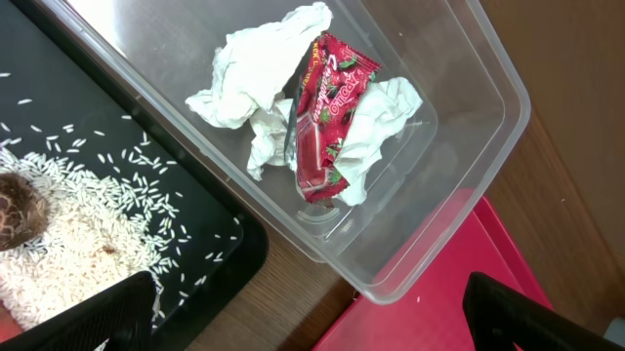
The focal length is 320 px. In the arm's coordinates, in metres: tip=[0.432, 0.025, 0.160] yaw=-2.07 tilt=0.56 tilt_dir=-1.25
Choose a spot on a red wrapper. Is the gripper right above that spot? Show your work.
Red wrapper: at (342, 71)
Going straight down, the gripper lands at: (226, 208)
Offset right in the picture ≈ 0.081 m
Offset up in the picture ≈ 0.106 m
Picture right, in the arm's axes = (cos(yaw), sin(yaw)) = (cos(-2.07), sin(-2.07)) = (-0.479, -0.878)
Picture up, in the arm's axes = (-sin(yaw), cos(yaw)) = (0.878, -0.479)
Move = offset right × picture right + offset up × picture up = 0.081 × (-0.479, -0.878) + 0.106 × (0.878, -0.479) = (0.054, -0.122) m
New position = tip + move = (0.432, 0.025) + (0.054, -0.122) = (0.486, -0.097) m
Distance to move = √(0.054² + (-0.122)²) = 0.133 m
Lined up (within 0.02 m)? 0.133 ≥ 0.02, so no
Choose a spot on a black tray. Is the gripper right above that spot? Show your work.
Black tray: at (49, 79)
Going straight down, the gripper lands at: (226, 208)
Offset right in the picture ≈ -0.111 m
Offset up in the picture ≈ 0.090 m
Picture right, in the arm's axes = (cos(yaw), sin(yaw)) = (cos(-2.07), sin(-2.07)) = (-0.479, -0.878)
Picture up, in the arm's axes = (-sin(yaw), cos(yaw)) = (0.878, -0.479)
Move = offset right × picture right + offset up × picture up = -0.111 × (-0.479, -0.878) + 0.090 × (0.878, -0.479) = (0.132, 0.054) m
New position = tip + move = (0.432, 0.025) + (0.132, 0.054) = (0.564, 0.079) m
Distance to move = √(0.132² + 0.054²) = 0.143 m
Lined up (within 0.02 m)? 0.143 ≥ 0.02, so no
